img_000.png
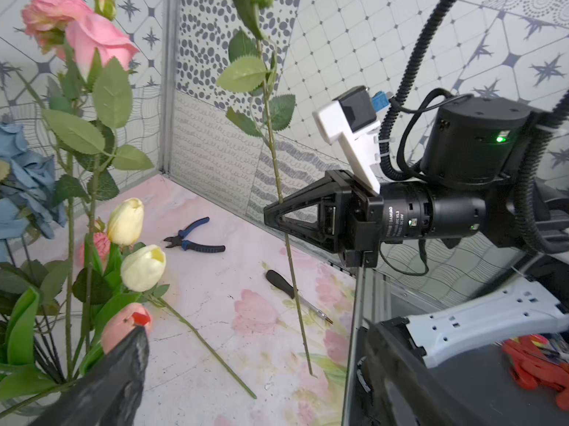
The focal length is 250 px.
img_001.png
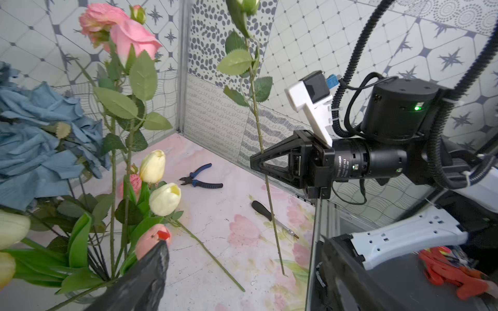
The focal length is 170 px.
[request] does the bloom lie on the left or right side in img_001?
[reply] Left
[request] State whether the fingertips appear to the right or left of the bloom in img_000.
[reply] Right
